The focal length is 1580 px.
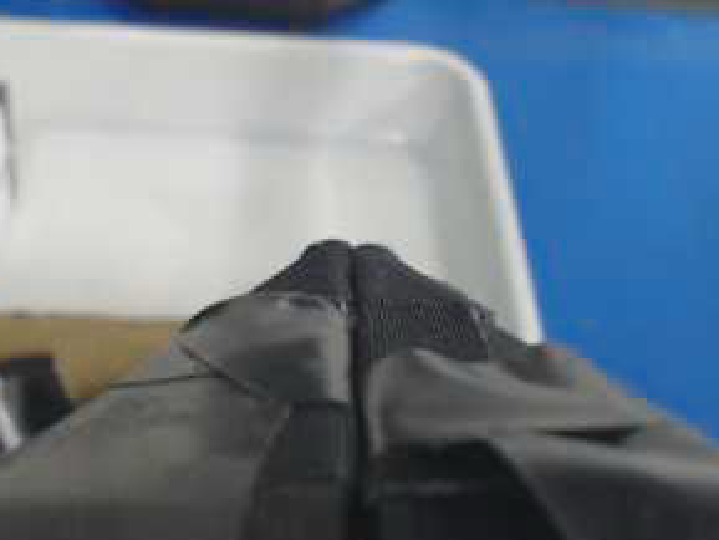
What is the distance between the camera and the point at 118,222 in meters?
0.65

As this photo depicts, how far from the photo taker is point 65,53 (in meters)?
0.68

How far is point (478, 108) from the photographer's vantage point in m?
0.68

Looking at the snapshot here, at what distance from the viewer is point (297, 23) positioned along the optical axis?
0.76 meters

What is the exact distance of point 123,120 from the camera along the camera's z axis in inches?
27.34

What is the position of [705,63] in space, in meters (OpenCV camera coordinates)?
(0.174, -0.104, 0.790)

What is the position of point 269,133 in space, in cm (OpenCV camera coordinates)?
(-4.0, -6.1, 70.2)

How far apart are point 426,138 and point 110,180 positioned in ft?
0.46

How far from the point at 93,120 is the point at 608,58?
0.852 feet

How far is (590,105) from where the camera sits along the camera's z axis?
2.455 ft

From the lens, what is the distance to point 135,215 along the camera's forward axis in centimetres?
65.1

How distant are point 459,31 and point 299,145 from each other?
13.0cm

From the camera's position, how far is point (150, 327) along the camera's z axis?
0.52m

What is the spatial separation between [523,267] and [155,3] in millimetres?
242

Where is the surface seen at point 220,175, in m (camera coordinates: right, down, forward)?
(-0.060, -0.040, 0.677)

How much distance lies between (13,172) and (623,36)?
325 mm

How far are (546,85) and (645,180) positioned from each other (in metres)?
0.08

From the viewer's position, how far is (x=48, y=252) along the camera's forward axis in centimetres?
62.6
